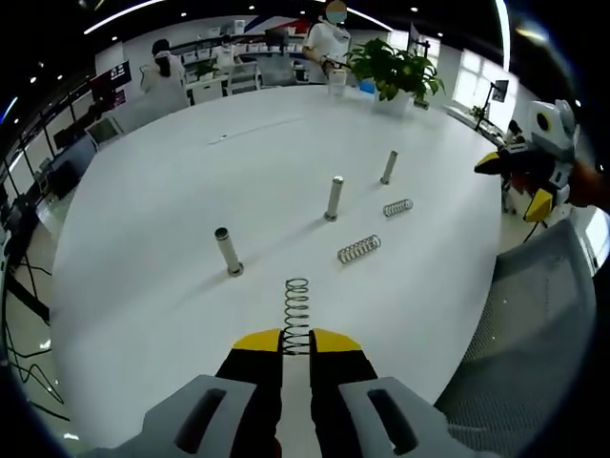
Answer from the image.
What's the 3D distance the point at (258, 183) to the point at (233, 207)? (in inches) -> 2 in
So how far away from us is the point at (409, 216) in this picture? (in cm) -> 26 cm
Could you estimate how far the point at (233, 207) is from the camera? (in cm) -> 26 cm
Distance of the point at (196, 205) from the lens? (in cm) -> 26 cm
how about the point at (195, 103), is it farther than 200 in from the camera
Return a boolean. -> False
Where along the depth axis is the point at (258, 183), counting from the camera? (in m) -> 0.29 m
